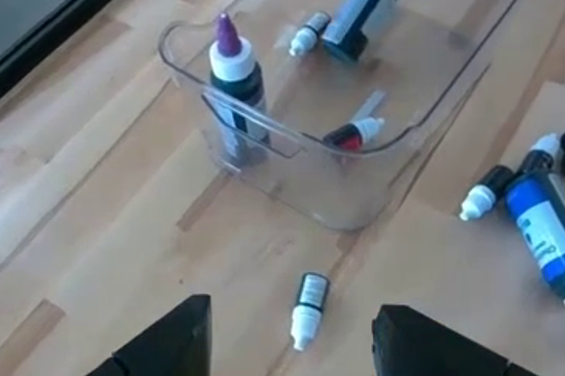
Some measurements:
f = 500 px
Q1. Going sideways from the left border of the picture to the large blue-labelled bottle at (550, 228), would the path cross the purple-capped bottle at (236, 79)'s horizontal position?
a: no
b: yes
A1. b

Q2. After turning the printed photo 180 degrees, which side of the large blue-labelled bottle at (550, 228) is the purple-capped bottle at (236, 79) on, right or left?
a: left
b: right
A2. b

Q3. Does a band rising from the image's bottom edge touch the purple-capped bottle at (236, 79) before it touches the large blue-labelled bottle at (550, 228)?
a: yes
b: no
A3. b

